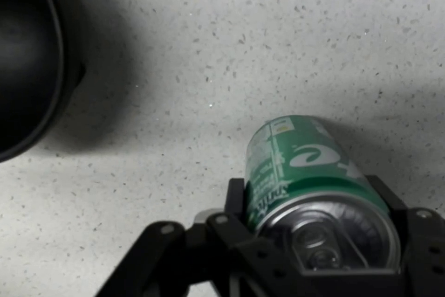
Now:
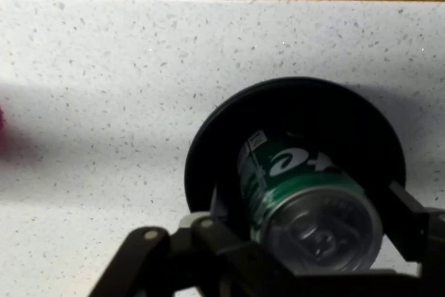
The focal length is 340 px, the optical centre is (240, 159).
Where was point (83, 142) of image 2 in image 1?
out of view
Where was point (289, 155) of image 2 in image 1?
moved
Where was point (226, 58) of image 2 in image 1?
out of view
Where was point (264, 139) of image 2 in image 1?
moved
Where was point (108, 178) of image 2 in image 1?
out of view
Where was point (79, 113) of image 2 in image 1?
out of view
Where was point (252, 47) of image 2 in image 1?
out of view
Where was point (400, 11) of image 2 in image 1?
out of view
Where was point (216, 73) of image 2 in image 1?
out of view
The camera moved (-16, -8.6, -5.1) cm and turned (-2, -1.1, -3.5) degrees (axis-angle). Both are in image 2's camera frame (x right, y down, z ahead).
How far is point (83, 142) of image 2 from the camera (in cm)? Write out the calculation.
Same point in image 1: out of view, so can't triangulate
Depth ≈ 25.4 cm
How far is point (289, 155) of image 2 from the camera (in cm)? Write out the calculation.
Same point in image 1: it moved, so can't triangulate
Depth ≈ 15.4 cm
